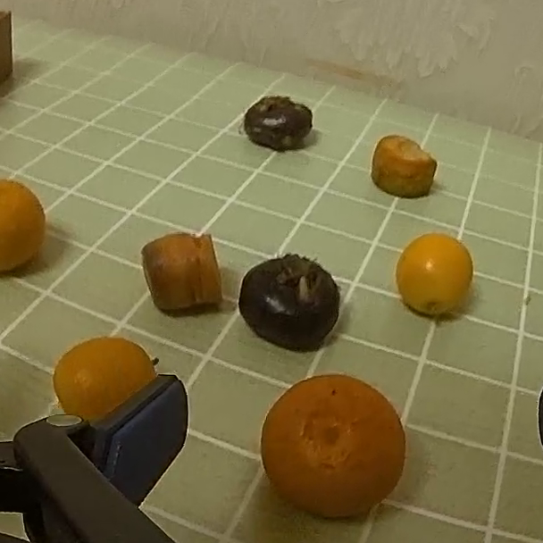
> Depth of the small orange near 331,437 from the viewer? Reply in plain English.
Depth: 7.1 inches.
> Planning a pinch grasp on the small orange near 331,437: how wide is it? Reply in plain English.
Close to 1.7 inches.
